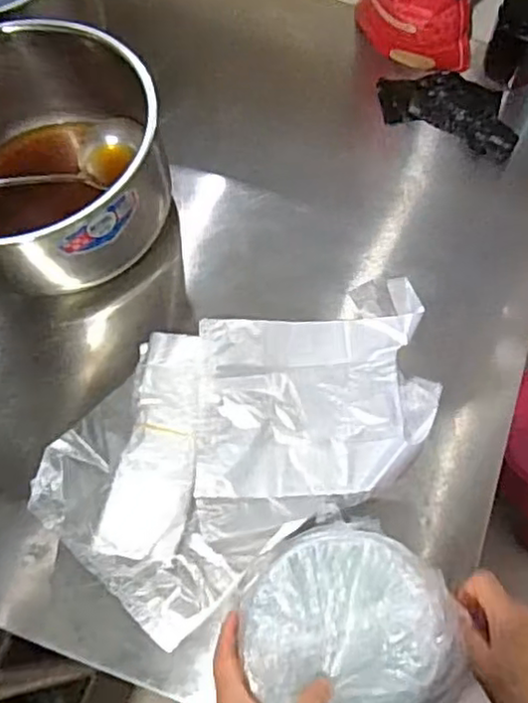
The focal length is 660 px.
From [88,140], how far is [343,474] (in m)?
0.467

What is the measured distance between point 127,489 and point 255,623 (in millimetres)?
176

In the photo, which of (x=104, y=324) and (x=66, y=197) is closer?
(x=66, y=197)

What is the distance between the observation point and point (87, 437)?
2.067 ft

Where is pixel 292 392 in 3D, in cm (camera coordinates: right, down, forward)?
(3.1, 3.8, 65.7)

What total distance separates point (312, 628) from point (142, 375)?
28.1cm

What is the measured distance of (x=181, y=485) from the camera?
62.7 cm

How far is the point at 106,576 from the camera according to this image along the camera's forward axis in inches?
22.92

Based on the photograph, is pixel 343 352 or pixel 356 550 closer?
pixel 356 550

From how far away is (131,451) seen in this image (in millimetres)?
634

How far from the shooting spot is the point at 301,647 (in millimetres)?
517

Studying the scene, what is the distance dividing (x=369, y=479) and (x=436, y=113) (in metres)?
0.431

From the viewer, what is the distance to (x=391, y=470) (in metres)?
0.623

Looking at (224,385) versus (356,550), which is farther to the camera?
(224,385)

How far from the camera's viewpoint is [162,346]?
0.662 metres

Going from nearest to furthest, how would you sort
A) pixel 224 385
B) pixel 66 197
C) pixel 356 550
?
1. pixel 356 550
2. pixel 224 385
3. pixel 66 197

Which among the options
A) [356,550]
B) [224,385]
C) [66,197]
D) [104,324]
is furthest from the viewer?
[104,324]

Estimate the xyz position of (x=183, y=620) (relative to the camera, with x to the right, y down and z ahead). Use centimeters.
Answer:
(-6.2, 21.7, 57.5)

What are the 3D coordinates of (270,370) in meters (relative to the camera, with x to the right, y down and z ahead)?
(0.010, 0.017, 0.664)

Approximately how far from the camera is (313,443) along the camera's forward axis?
63.6 centimetres

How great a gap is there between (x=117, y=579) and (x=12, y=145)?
45.6 cm

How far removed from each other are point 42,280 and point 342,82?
1.643 feet

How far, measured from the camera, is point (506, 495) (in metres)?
1.280
